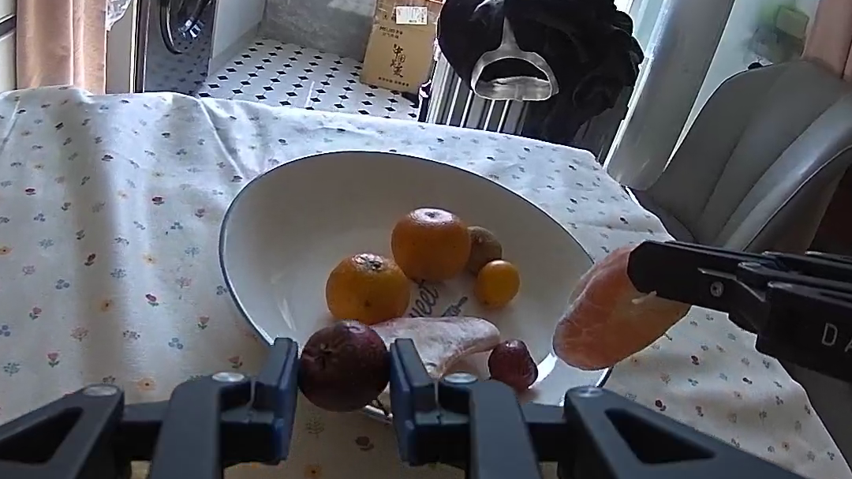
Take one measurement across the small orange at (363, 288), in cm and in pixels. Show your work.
True size ≈ 4.0 cm
Edge pixels: (326, 288), (410, 288)
Size in pixels = 410 - 326 = 84 px
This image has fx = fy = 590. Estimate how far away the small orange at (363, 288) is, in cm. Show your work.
Depth = focal length · true size / size in pixels = 590 · 4.0 / 84 = 28.1 cm
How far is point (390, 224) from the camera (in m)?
0.35
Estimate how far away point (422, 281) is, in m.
0.33
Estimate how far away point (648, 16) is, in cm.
134.7
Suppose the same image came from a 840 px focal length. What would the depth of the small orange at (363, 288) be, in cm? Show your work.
Depth = focal length · true size / size in pixels = 840 · 4.0 / 84 = 40.0 cm
